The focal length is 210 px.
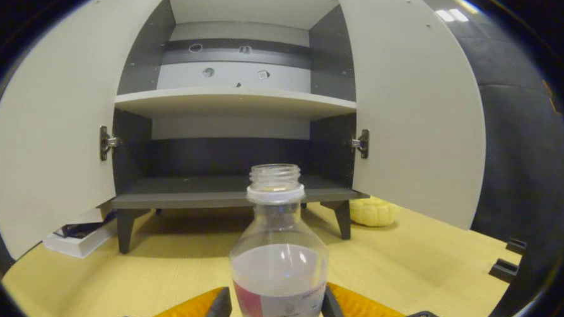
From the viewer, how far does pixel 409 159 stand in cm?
26.2

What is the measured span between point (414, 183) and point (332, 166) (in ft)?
0.763

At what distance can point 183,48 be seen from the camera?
1.731ft

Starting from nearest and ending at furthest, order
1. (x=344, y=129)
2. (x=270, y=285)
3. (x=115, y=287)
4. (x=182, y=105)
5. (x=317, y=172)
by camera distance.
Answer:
1. (x=270, y=285)
2. (x=115, y=287)
3. (x=182, y=105)
4. (x=344, y=129)
5. (x=317, y=172)

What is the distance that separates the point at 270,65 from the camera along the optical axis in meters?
0.620

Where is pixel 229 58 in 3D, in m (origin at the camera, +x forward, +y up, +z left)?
(0.577, 0.384, 0.163)

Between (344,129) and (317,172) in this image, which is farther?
(317,172)

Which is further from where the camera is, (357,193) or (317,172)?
(317,172)

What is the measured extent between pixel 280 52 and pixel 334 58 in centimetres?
22.0

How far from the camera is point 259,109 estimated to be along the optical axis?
449 millimetres

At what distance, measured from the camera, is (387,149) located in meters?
0.306

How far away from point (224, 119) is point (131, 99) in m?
0.301

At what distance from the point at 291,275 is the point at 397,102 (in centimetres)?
32.1

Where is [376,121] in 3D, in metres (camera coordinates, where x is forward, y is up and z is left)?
(0.333, 0.080, -0.170)

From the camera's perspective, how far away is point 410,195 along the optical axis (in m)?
0.253

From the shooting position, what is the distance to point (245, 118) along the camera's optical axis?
565mm

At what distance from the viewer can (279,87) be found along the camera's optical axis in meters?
0.636

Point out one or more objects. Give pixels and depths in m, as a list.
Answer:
- bottle (279,278): 0.089 m
- tabletop (130,278): 0.209 m
- cabinet (235,102): 0.366 m
